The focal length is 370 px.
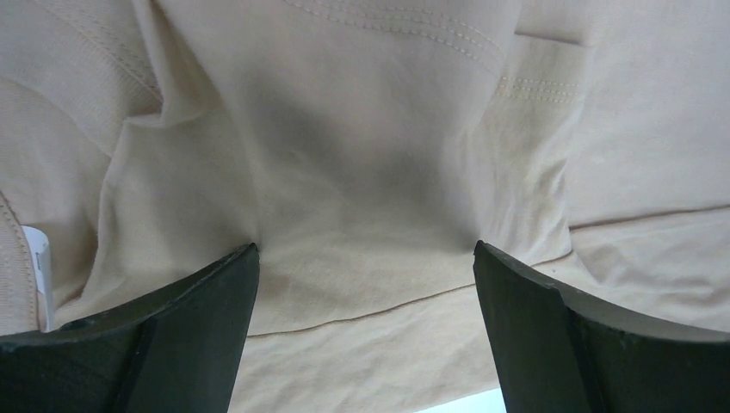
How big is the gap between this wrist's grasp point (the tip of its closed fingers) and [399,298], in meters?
0.043

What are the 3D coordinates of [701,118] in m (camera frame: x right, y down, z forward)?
(0.159, -0.044, 0.178)

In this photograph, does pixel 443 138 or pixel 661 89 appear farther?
pixel 661 89

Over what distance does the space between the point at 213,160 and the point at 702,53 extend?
21.0cm

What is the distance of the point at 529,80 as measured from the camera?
0.144m

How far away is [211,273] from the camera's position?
0.363 ft

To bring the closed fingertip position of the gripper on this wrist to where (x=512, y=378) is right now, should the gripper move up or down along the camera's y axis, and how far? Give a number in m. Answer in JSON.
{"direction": "down", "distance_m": 0.032}

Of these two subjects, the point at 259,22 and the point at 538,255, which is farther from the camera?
the point at 538,255

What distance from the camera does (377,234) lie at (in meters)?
0.155

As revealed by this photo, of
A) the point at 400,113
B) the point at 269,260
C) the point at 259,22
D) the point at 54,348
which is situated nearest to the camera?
the point at 54,348

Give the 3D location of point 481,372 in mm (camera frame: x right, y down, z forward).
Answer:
(64, 94, 214)

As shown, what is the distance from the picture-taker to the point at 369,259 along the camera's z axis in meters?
0.164

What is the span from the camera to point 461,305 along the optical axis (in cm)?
19.0

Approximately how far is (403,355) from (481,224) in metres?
0.087

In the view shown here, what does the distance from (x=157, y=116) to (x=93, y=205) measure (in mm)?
40

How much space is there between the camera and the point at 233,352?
12.1 centimetres

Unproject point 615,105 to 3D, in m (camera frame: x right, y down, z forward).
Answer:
(0.108, -0.046, 0.163)

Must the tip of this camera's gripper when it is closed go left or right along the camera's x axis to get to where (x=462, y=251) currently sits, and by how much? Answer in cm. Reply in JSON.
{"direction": "right", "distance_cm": 4.3}

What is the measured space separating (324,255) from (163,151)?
7.2 cm

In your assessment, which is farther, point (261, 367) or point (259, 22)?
point (261, 367)

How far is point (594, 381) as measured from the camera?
0.233ft

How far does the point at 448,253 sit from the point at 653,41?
12.3 centimetres

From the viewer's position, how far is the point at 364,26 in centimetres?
11.6

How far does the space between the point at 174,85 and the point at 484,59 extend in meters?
0.101

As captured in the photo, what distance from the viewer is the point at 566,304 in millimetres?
86

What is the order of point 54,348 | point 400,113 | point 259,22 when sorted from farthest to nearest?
point 400,113 > point 259,22 > point 54,348

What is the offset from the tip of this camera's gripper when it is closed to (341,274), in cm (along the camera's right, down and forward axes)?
(-1.1, 1.1, 1.7)
